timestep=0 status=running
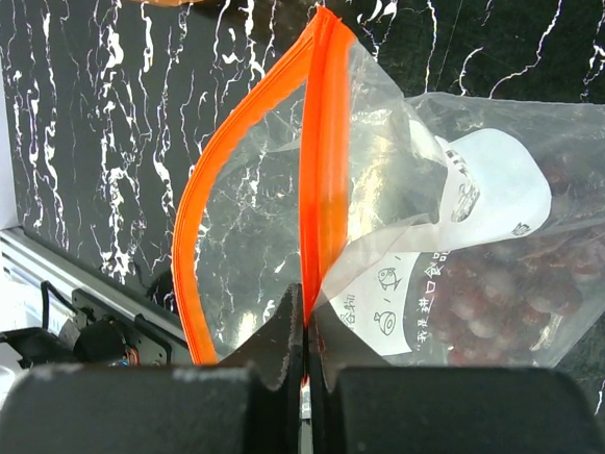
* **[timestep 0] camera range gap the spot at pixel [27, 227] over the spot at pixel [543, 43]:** 39.2 cm
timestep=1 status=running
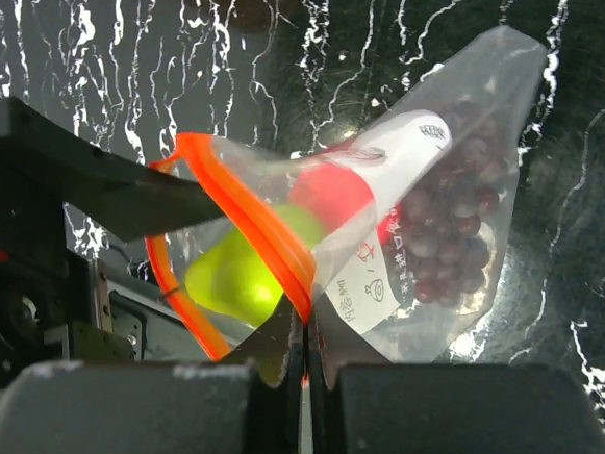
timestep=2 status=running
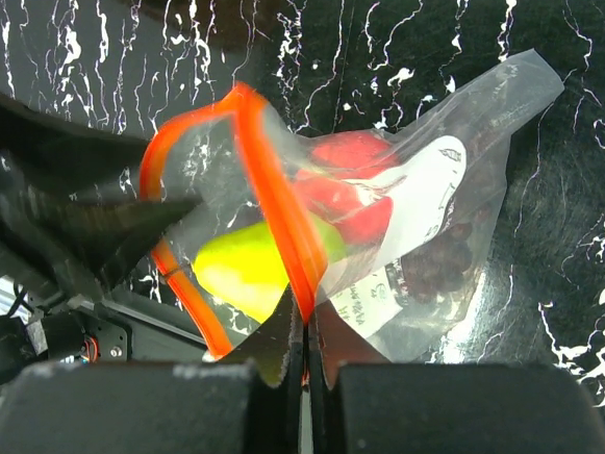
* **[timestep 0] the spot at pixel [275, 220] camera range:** 39.4 cm
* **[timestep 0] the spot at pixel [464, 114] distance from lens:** 28.9 cm
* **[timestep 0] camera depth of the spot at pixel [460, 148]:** 29.5 cm
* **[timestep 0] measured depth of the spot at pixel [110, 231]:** 53.5 cm
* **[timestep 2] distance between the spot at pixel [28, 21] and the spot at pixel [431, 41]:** 50.3 cm
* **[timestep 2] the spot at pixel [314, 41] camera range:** 37.6 cm
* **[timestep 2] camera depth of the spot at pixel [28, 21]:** 52.6 cm
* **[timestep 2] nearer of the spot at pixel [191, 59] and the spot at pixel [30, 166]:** The spot at pixel [30, 166]
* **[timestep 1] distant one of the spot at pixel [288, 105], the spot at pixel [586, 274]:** The spot at pixel [288, 105]
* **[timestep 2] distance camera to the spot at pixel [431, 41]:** 33.5 cm
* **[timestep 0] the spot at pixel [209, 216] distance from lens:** 43.9 cm
